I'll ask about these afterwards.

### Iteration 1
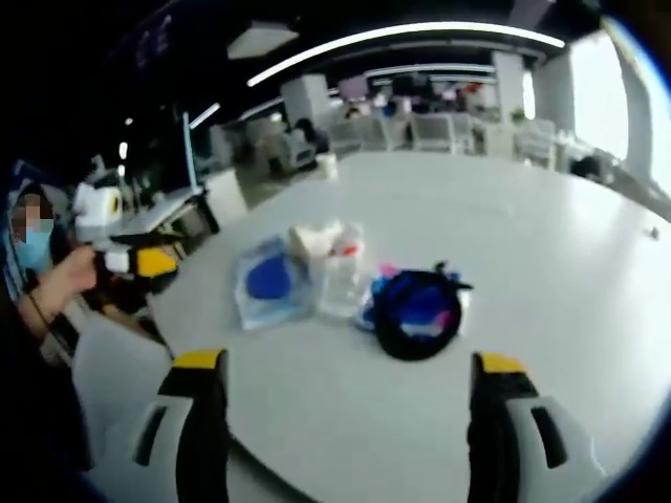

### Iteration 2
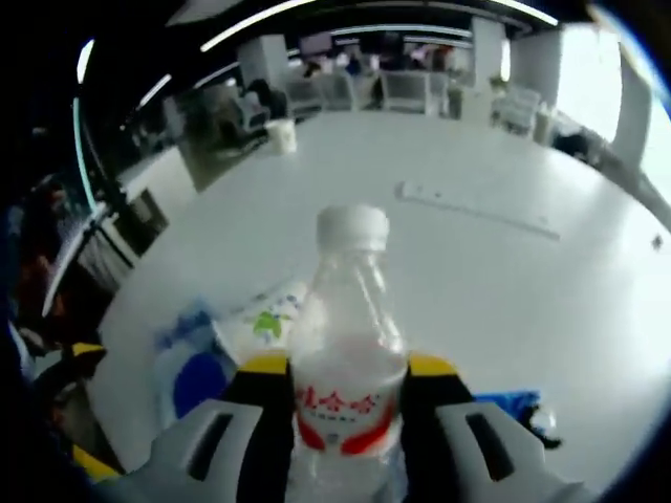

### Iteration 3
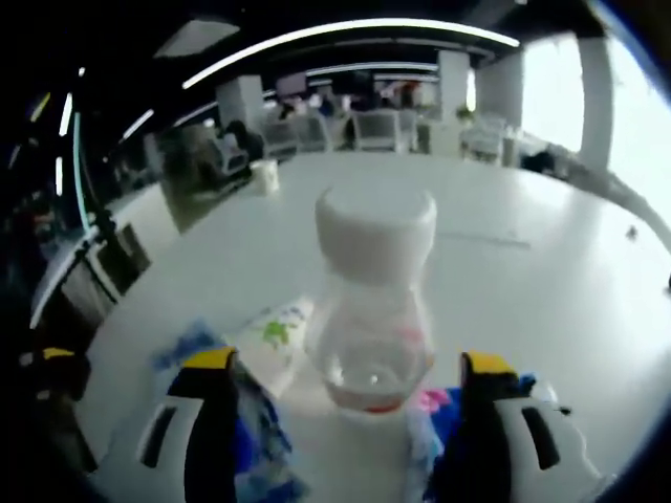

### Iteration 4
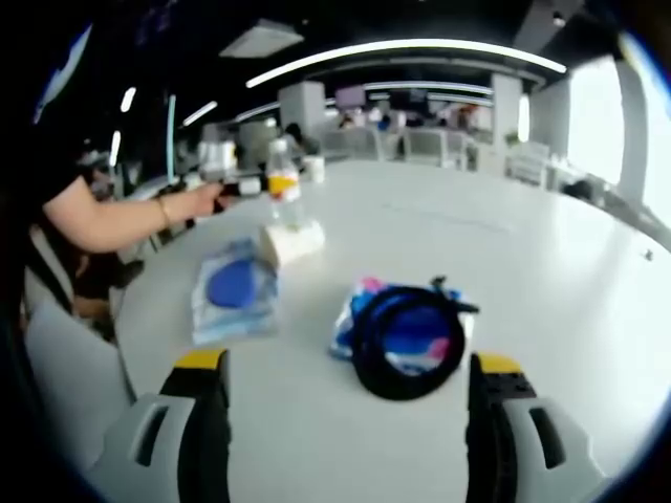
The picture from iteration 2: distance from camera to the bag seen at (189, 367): 16.7 centimetres.
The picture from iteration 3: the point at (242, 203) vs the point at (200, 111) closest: The point at (242, 203).
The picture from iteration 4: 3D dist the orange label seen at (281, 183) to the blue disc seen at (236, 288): 20.5 centimetres.
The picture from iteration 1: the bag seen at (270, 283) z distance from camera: 34.5 centimetres.
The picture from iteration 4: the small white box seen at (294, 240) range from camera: 30.2 centimetres.
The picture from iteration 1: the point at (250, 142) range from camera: 479.1 centimetres.
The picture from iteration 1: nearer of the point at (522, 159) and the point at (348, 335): The point at (348, 335).
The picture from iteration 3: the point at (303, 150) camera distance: 224.7 centimetres.
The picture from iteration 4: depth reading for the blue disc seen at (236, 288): 27.6 centimetres.
